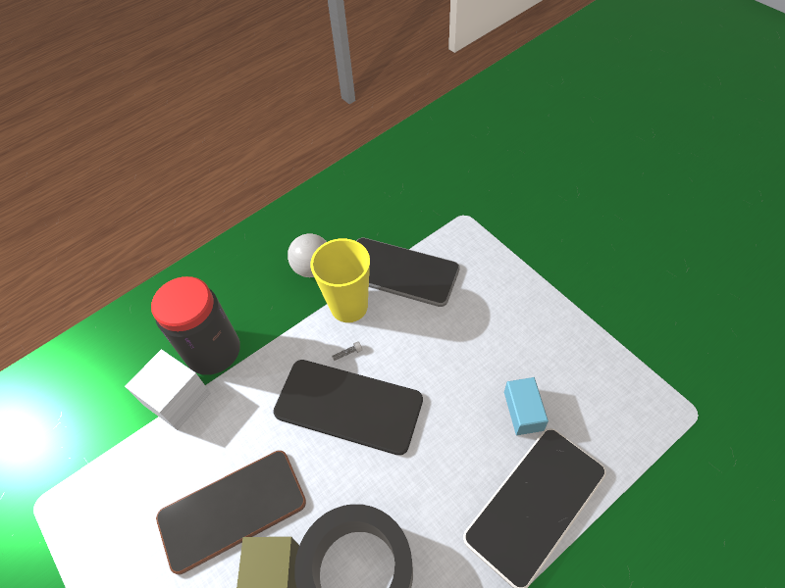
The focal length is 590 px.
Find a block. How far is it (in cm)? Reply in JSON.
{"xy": [525, 406], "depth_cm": 63.2}
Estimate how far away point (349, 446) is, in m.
0.649
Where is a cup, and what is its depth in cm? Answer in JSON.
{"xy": [341, 269], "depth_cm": 72.4}
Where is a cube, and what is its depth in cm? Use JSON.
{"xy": [169, 389], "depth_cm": 63.7}
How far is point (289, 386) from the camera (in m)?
0.683
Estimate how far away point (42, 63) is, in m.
2.514
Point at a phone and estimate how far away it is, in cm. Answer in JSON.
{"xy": [534, 508], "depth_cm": 59.7}
